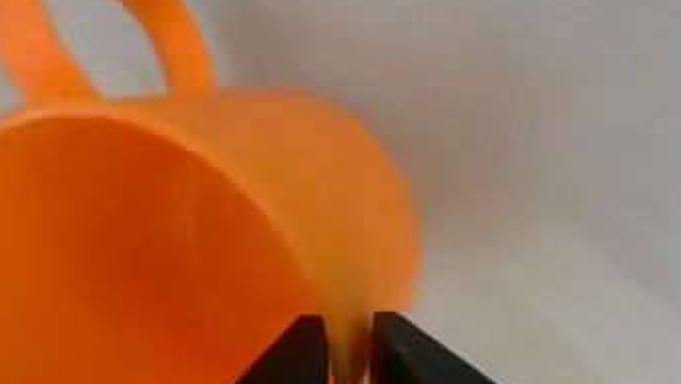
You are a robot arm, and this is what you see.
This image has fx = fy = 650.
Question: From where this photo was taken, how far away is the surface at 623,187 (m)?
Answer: That's 0.178 m.

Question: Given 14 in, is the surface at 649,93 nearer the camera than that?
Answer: yes

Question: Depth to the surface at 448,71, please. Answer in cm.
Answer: I'd say 18.2 cm.

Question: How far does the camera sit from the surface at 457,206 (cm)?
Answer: I'd estimate 18.7 cm.

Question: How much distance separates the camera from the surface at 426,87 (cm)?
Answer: Close to 18.3 cm.

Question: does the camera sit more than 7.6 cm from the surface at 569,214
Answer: yes

